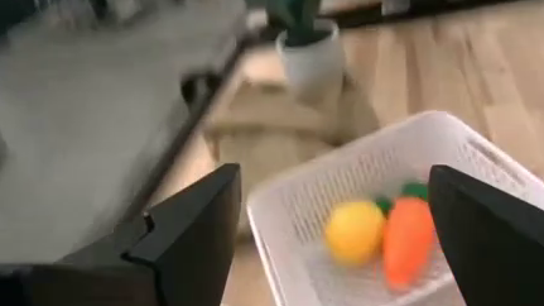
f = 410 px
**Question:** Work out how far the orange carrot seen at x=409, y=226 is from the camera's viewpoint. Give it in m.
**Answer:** ~0.311 metres

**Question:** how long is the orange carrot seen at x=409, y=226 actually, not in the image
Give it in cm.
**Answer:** ~6.6 centimetres

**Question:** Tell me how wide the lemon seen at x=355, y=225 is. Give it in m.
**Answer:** ~0.046 metres

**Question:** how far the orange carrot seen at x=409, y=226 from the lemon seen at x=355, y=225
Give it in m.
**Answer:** ~0.042 metres

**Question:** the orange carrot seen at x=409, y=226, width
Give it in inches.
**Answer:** ~1.4 inches

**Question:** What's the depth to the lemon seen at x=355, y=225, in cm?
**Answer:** ~32.6 centimetres

